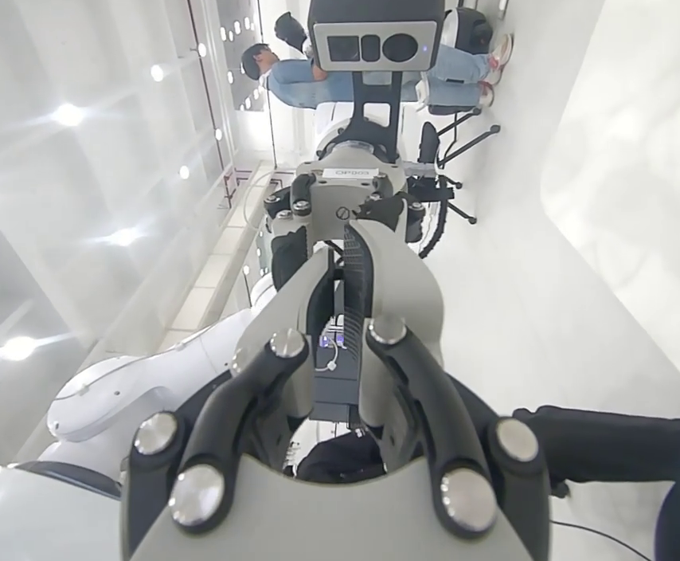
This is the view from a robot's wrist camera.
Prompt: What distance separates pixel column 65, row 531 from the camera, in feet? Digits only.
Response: 1.1

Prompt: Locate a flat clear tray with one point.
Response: Flat clear tray not found

